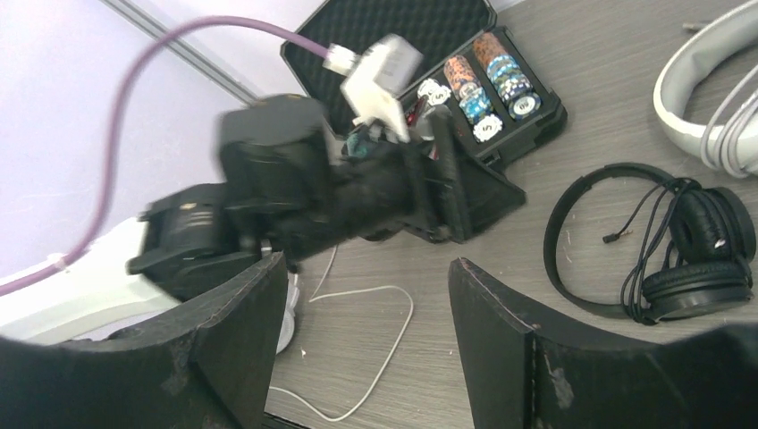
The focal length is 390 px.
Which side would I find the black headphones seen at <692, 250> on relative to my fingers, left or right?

Confirmed: right.

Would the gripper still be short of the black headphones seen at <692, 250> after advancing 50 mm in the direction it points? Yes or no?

Yes

